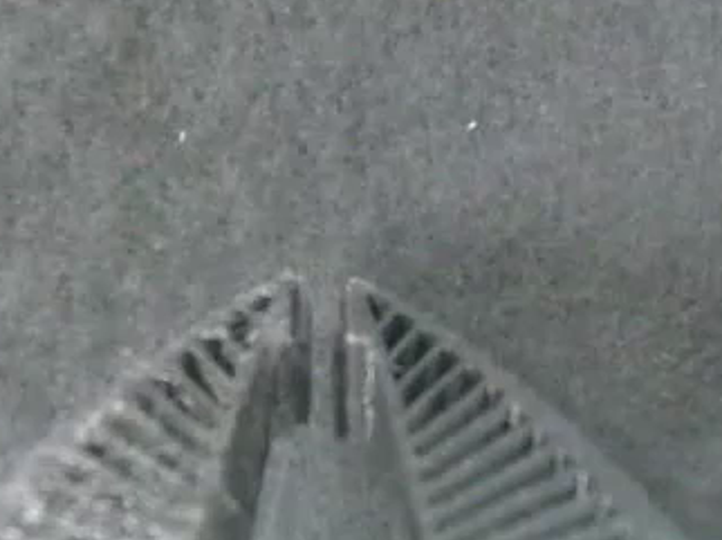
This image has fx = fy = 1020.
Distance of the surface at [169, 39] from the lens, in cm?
13.8

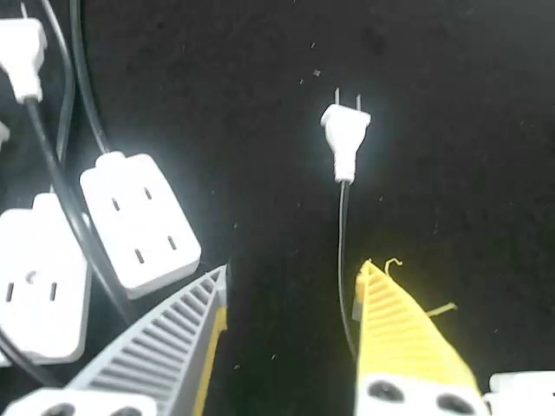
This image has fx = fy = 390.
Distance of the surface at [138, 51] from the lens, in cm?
20.5

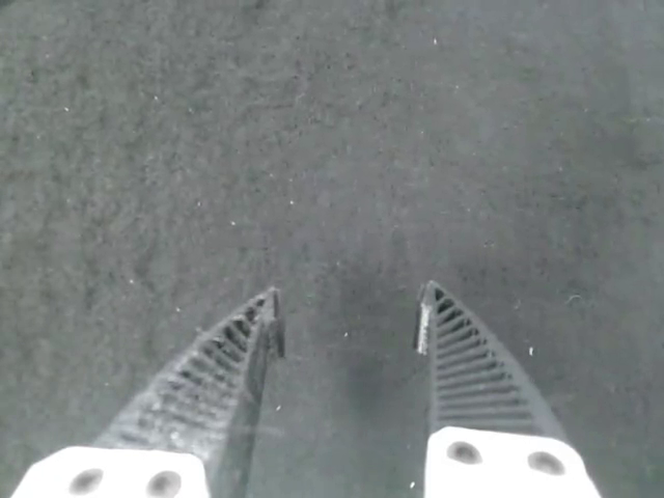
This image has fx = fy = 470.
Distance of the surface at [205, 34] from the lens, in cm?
17.8

